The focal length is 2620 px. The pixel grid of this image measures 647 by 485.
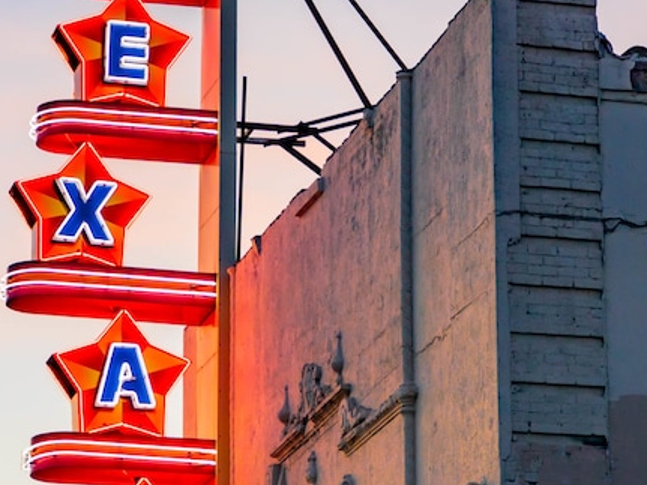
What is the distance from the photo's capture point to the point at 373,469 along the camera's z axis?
81.1ft

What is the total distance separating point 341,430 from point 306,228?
9.92ft

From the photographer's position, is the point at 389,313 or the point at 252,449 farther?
the point at 252,449

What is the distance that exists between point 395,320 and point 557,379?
3.10 metres

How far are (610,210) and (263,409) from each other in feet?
25.7

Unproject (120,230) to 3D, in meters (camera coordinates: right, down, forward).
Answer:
(-2.48, -0.15, 31.97)

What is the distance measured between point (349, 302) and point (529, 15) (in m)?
4.52

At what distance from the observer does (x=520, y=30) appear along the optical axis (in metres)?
22.5

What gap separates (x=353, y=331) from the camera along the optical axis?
2576 centimetres

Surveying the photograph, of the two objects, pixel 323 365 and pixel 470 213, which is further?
pixel 323 365

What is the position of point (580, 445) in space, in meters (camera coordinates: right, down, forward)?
(2.09, 1.65, 21.37)

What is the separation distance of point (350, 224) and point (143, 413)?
5.87 meters

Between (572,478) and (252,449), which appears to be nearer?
(572,478)

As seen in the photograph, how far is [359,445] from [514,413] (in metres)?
4.11

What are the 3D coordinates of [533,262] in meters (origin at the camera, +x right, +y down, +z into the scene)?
(1.75, 0.16, 21.86)

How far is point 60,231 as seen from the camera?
1244 inches

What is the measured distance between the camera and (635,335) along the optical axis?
2194cm

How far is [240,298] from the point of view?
3079cm

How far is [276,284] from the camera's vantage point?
95.8 ft

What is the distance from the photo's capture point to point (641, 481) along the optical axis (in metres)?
21.5

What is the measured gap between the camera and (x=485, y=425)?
21.7 meters
